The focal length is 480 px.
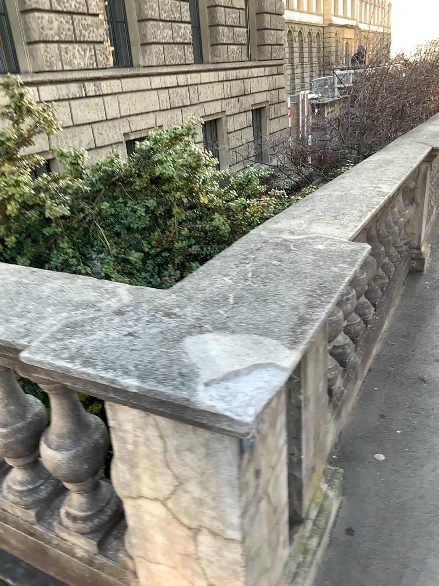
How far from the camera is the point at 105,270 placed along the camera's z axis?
274 centimetres

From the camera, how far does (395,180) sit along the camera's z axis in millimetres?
2391

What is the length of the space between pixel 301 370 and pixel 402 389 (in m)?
1.35

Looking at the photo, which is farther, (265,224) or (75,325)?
(265,224)

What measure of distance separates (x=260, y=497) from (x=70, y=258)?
6.28ft

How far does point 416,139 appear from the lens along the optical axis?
3723 millimetres

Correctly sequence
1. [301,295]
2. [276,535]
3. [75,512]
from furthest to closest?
[75,512]
[276,535]
[301,295]

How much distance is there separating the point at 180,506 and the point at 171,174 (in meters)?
1.86

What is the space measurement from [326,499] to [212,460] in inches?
35.9

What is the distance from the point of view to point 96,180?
2.80 meters

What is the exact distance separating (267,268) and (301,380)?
40 cm

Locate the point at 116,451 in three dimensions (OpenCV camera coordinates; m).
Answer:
(-0.25, 0.41, 1.21)

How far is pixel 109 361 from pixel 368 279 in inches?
92.4

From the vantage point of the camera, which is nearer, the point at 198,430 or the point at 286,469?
the point at 198,430

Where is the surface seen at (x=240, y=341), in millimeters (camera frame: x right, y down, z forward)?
(43, 109, 969)

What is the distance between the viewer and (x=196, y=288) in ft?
4.00

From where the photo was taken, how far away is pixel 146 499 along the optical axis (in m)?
1.23

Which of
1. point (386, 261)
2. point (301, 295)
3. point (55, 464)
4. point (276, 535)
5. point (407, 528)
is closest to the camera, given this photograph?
point (301, 295)

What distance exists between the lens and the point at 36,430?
1558 millimetres

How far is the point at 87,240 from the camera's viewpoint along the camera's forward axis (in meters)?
2.81

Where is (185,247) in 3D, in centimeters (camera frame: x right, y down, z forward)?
(-20, -23, 284)

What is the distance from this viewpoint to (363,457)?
7.03 feet

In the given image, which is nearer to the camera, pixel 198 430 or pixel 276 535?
pixel 198 430
